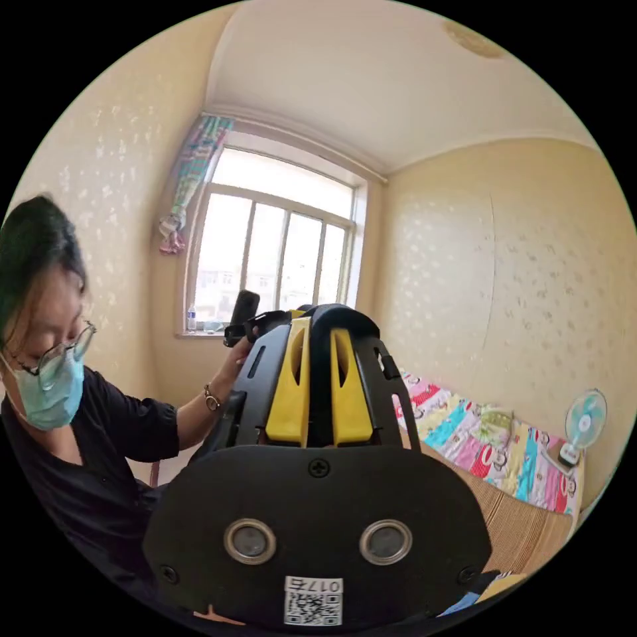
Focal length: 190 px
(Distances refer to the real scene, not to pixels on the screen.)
the spot at pixel (256, 251) to the spot at pixel (182, 316) dist: 1.1 m
depth reading for the spot at pixel (211, 214): 1.7 m
closer one (the spot at pixel (156, 267), the spot at pixel (256, 251)): the spot at pixel (156, 267)
depth to the spot at pixel (182, 316): 1.6 m
the spot at pixel (466, 281) observed depth: 1.5 m
camera range to the spot at pixel (274, 239): 2.1 m
the spot at pixel (156, 267)–the spot at pixel (466, 281) distance: 3.1 m
